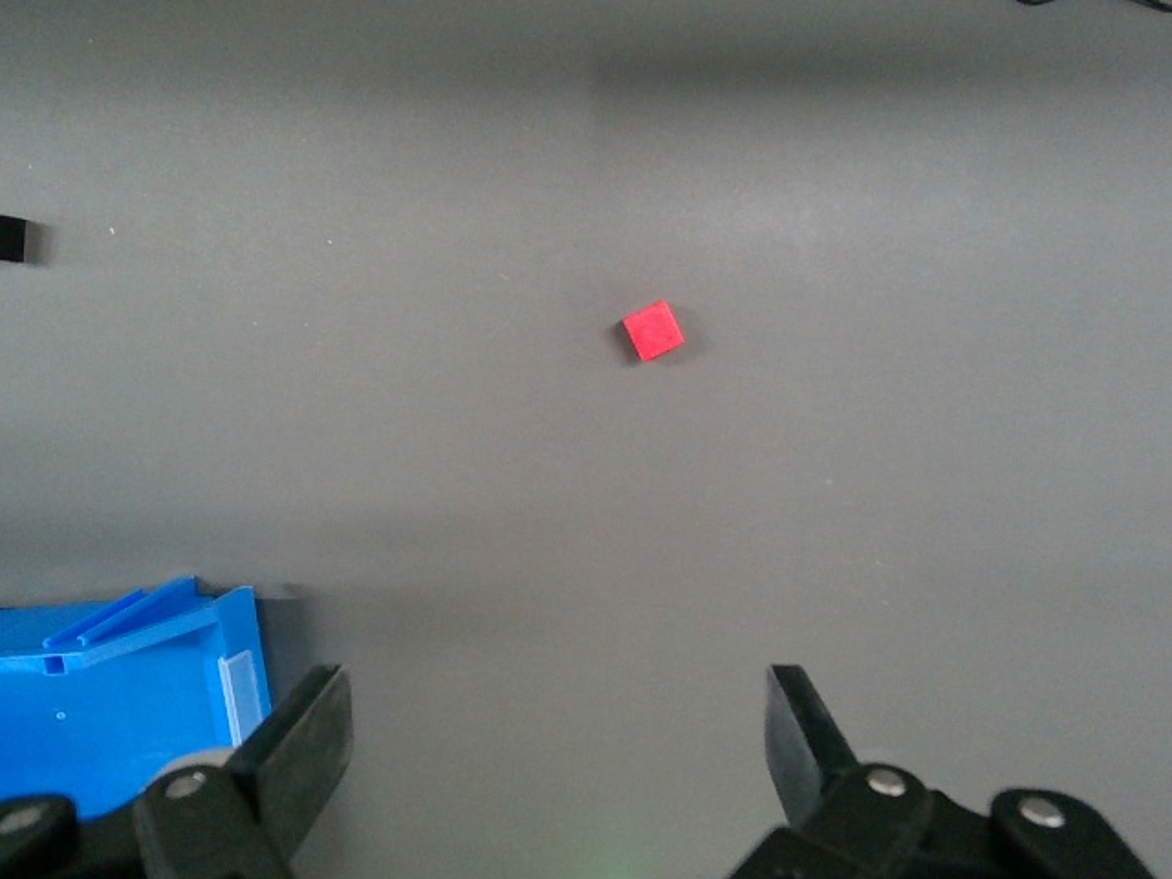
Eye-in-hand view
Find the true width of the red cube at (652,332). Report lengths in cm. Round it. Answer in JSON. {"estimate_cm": 4}
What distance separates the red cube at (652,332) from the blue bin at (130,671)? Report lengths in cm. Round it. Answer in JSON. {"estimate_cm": 55}
